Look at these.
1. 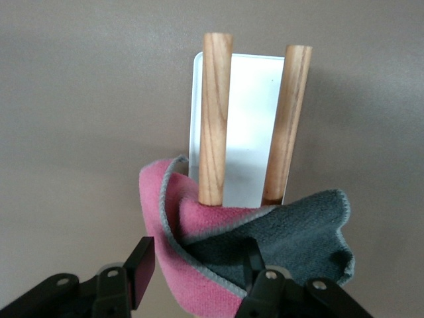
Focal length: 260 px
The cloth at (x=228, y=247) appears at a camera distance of 16.2 cm.
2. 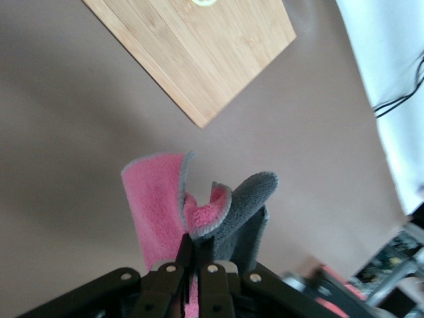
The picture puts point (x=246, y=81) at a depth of 46.4 cm.
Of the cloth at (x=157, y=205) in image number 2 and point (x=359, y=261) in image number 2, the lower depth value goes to the cloth at (x=157, y=205) in image number 2.
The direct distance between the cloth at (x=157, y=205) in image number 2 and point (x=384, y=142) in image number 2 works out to 82.0 cm.
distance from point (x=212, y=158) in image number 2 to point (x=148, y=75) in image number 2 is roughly 20.1 cm
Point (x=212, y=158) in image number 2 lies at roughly 51.5 cm from the camera.
